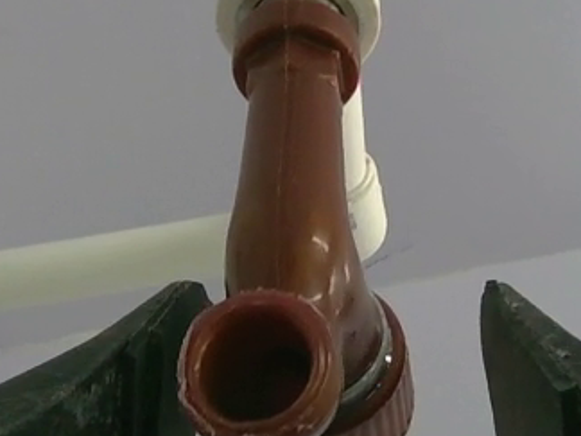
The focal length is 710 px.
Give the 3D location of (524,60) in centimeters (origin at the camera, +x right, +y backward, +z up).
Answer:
(18.4, -53.4, 12.4)

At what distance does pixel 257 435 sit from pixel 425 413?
1.623ft

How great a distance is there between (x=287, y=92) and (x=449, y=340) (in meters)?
0.50

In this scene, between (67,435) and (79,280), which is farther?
(79,280)

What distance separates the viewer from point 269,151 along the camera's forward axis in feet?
0.41

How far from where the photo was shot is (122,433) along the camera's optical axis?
0.10m

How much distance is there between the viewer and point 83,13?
507mm

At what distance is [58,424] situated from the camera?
8.0cm

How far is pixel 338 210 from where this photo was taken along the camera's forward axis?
122mm

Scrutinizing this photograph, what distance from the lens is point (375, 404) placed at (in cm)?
13.2

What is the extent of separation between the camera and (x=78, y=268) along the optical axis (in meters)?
0.28

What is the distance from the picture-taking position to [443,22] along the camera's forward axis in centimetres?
51.5

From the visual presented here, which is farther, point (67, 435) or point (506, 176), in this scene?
point (506, 176)

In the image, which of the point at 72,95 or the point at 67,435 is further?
the point at 72,95

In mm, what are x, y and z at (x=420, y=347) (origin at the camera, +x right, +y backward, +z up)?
(112, -597, -111)

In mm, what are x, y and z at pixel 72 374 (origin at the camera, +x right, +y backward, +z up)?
(-28, -96, -20)

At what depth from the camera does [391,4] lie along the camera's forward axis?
19.96 inches

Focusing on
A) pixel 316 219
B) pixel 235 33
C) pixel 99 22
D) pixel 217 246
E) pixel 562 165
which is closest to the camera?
pixel 316 219

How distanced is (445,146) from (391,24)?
0.12 m

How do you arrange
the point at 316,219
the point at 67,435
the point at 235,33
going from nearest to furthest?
the point at 67,435, the point at 316,219, the point at 235,33

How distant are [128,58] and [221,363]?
476mm

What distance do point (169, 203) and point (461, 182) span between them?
0.25 metres

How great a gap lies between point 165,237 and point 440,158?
0.35 m
